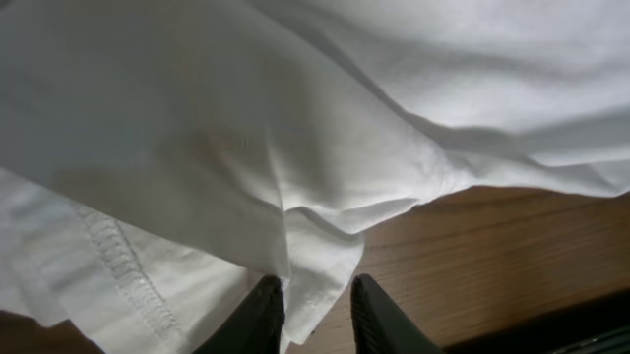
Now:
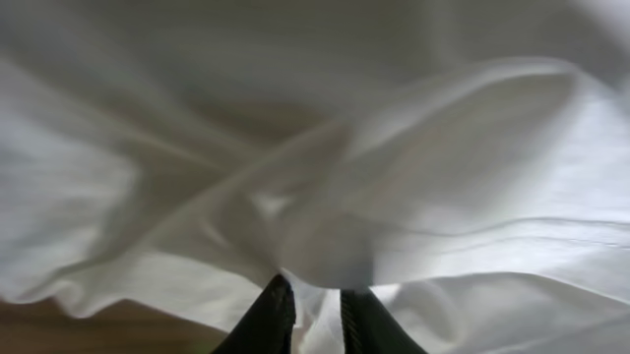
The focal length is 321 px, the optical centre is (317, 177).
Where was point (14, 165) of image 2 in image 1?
out of view
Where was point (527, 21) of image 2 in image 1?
out of view
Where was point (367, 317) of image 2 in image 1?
on the gripper
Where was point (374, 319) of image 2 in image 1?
on the gripper
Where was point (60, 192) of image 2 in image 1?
out of view
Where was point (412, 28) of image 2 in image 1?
out of view
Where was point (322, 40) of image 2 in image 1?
out of view
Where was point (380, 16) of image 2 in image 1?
out of view
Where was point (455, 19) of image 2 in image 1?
out of view
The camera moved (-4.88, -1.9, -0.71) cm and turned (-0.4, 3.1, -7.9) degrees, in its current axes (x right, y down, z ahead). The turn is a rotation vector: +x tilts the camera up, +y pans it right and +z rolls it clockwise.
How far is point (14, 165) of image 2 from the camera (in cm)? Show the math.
In image 1: out of view, so can't triangulate
Depth by eye ≈ 8.9 cm
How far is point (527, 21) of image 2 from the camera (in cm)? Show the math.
In image 1: out of view, so can't triangulate
Depth by eye ≈ 9.0 cm
